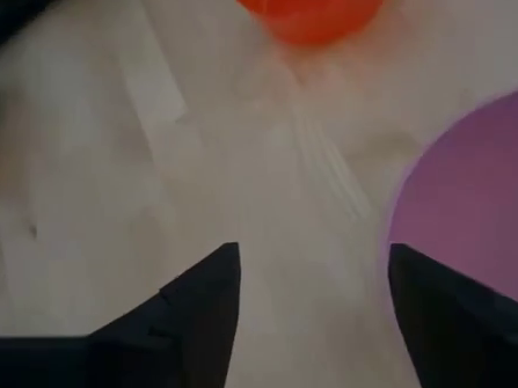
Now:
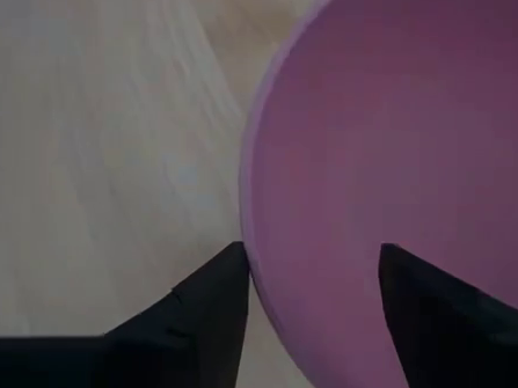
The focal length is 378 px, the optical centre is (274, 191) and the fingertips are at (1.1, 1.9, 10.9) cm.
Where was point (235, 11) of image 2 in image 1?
[364, 141]
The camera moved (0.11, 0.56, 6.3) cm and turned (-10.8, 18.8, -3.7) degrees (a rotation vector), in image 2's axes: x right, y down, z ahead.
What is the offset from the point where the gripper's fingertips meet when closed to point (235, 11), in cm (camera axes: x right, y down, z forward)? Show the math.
In image 1: (364, 141)
Lens distortion: small
Corrected for the turn = (364, 141) rotated by (10.8, -18.8, 3.7) degrees = (245, 69)
Shift in y = 69 - 11 = 58 px
Pixels from centre = 69 - 191 = -122 px
Depth = (focal length · move down - pixels from centre · move ahead) / shift = (378 · 0.56 - (-122) · 6.3) / 58 = (211.68 - (-768.6)) / 58 = 980.28 / 58 = 16.9 cm
Right of the camera = (x - centre x) · depth / focal length = (235 - 274) · 16.9 / 378 = -1.7 cm
Down from the camera = (y - centre y) · depth / focal length = (11 - 191) · 16.9 / 378 = -8.0 cm
Offset = (right, down, depth) - fingertips = (-1.7, -8.0, 16.9) - (1.1, 1.9, 10.9) = (-2.8, -9.9, 6.0) cm
If I closed now, would that point be between the fingertips? no
